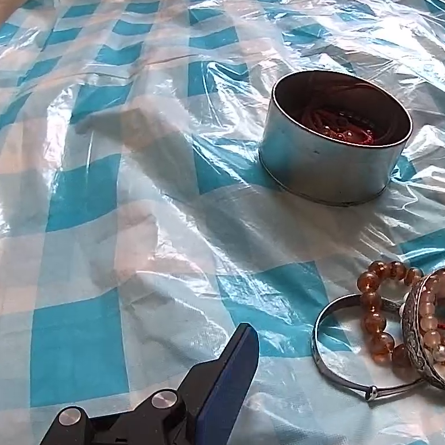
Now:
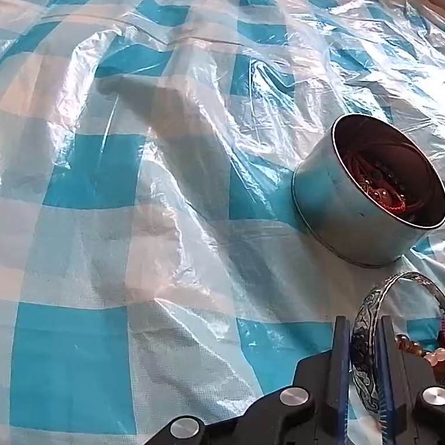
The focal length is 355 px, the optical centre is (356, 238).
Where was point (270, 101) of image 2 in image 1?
[226, 91]
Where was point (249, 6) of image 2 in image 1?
[199, 23]
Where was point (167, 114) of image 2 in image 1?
[135, 130]
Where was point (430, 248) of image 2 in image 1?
[417, 175]
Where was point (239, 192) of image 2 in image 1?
[205, 170]
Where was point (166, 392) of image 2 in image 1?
[152, 348]
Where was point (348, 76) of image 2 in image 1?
[303, 49]
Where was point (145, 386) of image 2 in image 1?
[135, 348]
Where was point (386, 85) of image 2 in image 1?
[341, 45]
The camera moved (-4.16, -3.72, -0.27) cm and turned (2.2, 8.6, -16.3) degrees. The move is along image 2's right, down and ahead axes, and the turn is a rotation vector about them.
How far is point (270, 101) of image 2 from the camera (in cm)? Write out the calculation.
Same point in image 1: (226, 91)
Lens distortion: too large to triangulate
Depth by eye ≈ 25.2 cm
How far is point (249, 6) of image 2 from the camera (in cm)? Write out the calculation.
Same point in image 1: (199, 23)
Lens distortion: too large to triangulate
Depth by eye ≈ 35.0 cm
